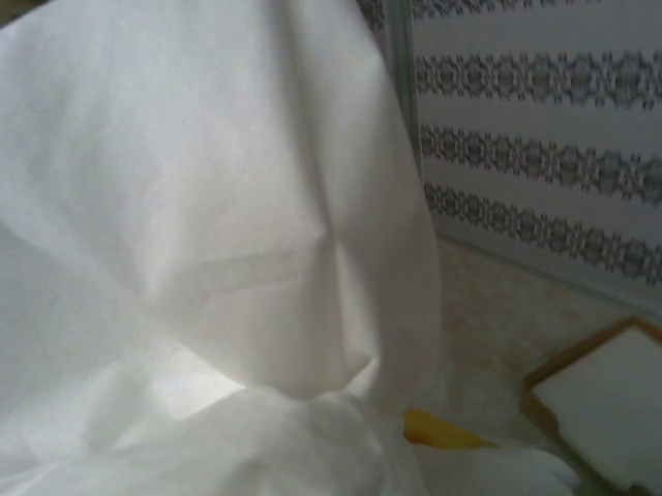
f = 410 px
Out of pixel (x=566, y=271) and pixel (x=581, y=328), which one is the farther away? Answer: Pixel (x=566, y=271)
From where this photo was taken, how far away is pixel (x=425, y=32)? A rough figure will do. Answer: About 752mm
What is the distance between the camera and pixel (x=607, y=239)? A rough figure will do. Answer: About 658mm
